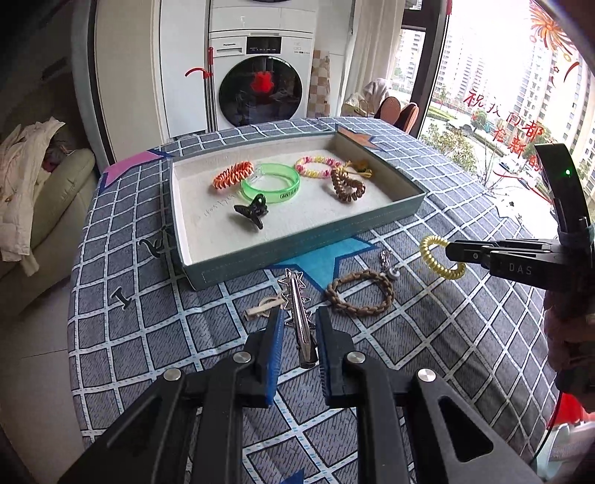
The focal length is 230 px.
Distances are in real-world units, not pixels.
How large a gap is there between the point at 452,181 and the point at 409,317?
36.3cm

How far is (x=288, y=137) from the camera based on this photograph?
34.3 centimetres

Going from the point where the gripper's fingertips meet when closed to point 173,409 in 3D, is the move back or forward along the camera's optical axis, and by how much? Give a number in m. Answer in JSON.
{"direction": "back", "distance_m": 0.082}

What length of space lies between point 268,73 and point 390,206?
4.071ft

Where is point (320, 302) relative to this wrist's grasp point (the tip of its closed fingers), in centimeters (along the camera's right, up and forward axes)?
(1.8, -0.6, 6.0)

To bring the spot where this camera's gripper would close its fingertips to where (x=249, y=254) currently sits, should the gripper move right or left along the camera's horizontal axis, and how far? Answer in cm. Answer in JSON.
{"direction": "left", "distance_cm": 4.1}

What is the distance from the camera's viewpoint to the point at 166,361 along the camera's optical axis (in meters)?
0.144

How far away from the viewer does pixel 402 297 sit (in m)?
0.199

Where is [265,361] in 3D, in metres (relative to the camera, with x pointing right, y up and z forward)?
(-0.012, -0.038, 0.075)

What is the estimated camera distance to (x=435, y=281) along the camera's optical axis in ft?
0.701

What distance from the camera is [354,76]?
1049mm

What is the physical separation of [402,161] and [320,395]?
1.413 feet

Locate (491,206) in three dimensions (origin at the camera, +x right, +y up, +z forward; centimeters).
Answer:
(40.1, 10.1, 34.9)

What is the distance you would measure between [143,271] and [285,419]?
18.9 centimetres

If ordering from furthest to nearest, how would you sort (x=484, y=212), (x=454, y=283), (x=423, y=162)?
1. (x=423, y=162)
2. (x=484, y=212)
3. (x=454, y=283)

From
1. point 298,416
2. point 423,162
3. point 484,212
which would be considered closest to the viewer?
point 298,416

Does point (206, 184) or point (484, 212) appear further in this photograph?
point (484, 212)

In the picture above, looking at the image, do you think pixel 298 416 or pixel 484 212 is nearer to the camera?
pixel 298 416

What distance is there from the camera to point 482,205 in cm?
34.1

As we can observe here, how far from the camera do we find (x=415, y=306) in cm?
19.3

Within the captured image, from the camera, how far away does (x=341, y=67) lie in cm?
120.8

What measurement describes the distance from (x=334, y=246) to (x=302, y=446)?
184mm

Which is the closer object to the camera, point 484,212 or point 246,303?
point 246,303

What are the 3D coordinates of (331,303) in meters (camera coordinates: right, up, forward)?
(0.027, -0.041, 0.191)

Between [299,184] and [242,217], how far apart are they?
9.7cm

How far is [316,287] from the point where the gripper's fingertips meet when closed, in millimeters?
71

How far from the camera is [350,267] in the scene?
0.217 meters
